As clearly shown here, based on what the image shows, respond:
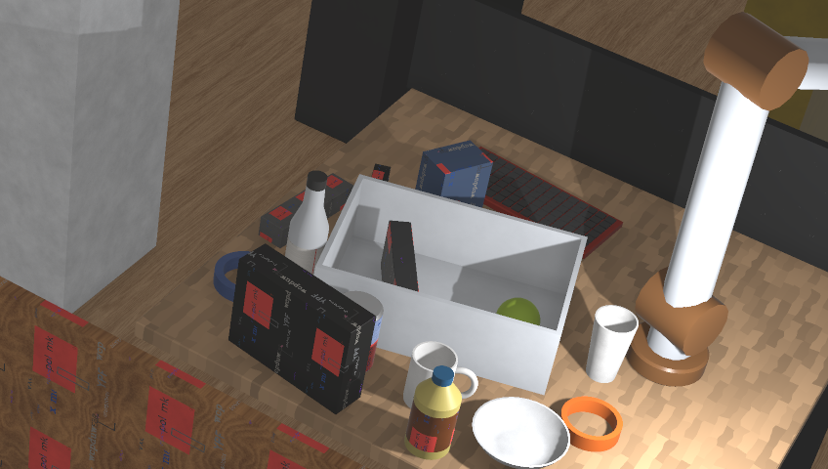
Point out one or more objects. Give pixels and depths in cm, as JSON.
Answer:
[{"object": "cup", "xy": [609, 342], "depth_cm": 265.0}, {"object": "box", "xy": [301, 327], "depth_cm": 252.3}]

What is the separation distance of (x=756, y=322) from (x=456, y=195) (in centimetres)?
53.9

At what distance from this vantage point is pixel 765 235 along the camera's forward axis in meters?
3.066

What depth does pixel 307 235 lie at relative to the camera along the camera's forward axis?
2.649 m

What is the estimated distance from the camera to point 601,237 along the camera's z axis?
2.986 meters

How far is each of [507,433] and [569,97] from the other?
2.561ft

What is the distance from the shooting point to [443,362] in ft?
8.542

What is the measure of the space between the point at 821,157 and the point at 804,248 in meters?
0.183

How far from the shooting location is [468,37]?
3173 mm

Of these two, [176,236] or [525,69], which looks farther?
[176,236]

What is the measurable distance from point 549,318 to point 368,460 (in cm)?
93.2

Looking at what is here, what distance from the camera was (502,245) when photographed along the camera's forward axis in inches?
111.71

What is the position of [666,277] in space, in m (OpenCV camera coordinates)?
(0.385, 0.065, 2.678)

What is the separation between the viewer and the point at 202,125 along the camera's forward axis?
4478 millimetres

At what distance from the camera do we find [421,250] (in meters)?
2.881

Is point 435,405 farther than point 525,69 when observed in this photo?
No

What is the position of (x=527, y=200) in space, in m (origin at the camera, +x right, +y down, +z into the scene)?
(0.196, -0.058, 3.032)

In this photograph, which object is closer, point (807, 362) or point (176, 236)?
point (807, 362)
